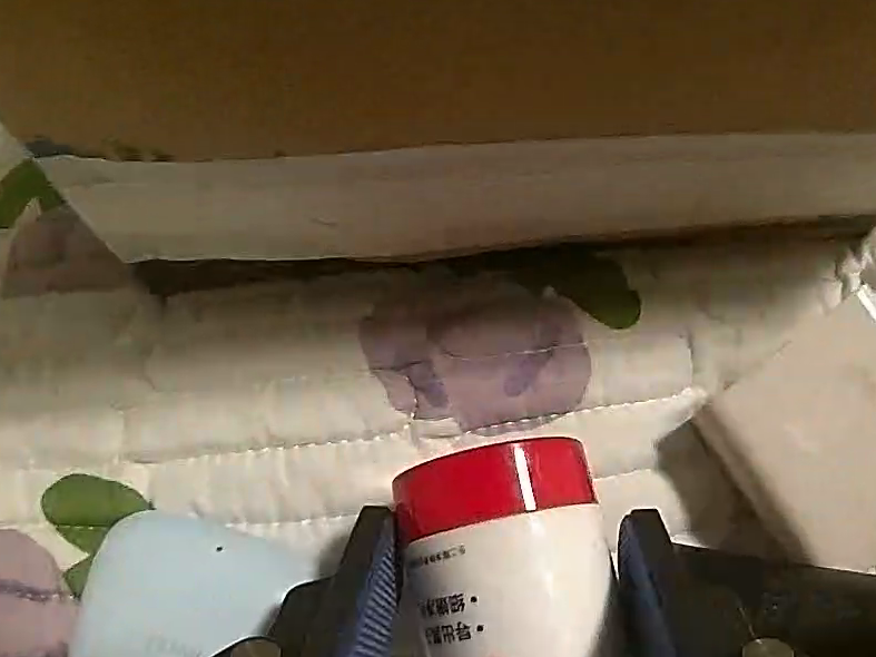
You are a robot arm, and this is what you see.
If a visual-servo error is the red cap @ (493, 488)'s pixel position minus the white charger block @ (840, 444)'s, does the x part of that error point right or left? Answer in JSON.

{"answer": "left"}

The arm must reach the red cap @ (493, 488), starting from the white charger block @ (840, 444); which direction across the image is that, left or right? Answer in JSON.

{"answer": "left"}

